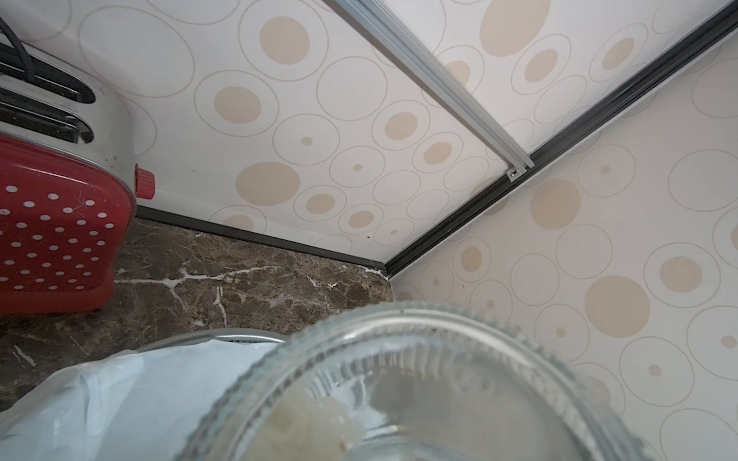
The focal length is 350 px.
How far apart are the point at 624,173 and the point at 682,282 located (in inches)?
8.38

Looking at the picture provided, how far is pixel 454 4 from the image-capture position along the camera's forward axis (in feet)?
1.486

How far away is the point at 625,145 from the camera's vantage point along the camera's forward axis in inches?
25.15

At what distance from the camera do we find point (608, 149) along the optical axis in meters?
0.659

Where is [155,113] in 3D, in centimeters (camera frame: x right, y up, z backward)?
(-27.1, 14.1, -49.2)

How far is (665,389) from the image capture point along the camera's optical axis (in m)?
0.518

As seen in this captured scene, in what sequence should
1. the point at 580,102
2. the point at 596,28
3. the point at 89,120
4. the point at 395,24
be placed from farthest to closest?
the point at 580,102
the point at 596,28
the point at 395,24
the point at 89,120

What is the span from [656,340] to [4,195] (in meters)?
0.836

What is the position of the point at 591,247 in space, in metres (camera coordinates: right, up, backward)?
(0.442, -0.031, -0.642)

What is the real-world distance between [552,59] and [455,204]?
0.360 m

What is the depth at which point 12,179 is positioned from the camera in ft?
1.033

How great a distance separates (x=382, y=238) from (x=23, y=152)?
642 millimetres

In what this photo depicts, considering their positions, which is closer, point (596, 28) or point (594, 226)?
point (596, 28)

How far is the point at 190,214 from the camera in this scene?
638 millimetres

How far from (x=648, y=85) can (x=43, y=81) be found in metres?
0.886

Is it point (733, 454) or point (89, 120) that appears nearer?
point (89, 120)

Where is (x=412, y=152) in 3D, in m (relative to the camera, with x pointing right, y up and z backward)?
(0.086, 0.137, -0.658)

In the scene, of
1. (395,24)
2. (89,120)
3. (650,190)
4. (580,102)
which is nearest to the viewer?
(89,120)

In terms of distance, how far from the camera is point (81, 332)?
0.441 meters

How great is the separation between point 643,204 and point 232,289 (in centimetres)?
74.2

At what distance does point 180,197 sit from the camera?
2.014 feet

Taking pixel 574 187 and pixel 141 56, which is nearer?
pixel 141 56

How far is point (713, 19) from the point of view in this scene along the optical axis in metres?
0.556
